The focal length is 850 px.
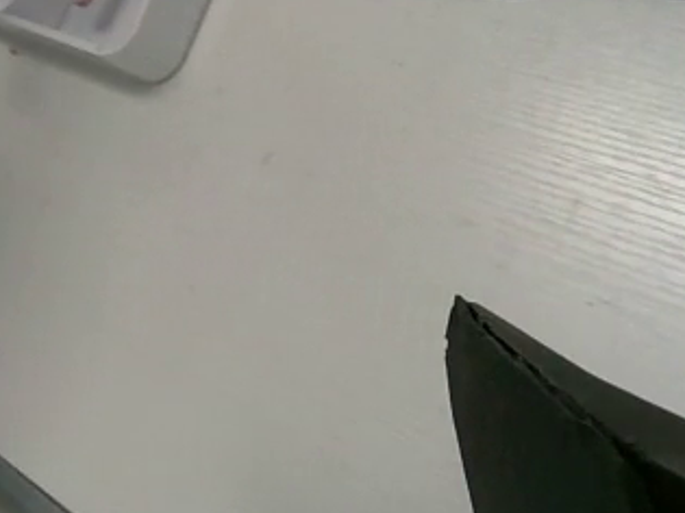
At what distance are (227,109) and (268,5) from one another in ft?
0.186

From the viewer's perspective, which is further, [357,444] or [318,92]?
[318,92]

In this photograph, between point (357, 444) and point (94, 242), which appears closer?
point (357, 444)

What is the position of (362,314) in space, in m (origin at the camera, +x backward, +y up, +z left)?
(-0.379, -0.025, -0.008)

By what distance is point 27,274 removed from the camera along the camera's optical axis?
0.464 m

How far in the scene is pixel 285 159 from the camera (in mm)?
407

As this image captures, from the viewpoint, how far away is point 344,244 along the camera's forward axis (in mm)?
388

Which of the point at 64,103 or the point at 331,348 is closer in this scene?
the point at 331,348

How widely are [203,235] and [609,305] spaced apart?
19.1 cm

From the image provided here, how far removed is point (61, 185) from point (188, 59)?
0.102 metres

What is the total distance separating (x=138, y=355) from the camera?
0.424 m

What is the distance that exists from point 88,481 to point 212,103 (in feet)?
0.664

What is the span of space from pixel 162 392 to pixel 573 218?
208 mm

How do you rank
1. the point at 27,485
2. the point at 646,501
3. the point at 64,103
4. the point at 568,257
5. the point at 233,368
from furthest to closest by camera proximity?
the point at 64,103 > the point at 27,485 > the point at 233,368 > the point at 568,257 > the point at 646,501

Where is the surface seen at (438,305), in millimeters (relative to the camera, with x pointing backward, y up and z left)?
(-366, -20, -39)

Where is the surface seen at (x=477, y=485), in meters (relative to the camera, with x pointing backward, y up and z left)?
(-0.135, -0.035, -0.020)

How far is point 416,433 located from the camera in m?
0.360

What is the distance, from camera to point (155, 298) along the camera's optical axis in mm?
425

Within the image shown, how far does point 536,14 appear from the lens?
0.369 m

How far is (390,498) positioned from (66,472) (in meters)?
0.177

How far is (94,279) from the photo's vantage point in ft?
1.453

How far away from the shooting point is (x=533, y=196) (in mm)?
357

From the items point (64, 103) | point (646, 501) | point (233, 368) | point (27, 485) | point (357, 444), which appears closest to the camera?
point (646, 501)
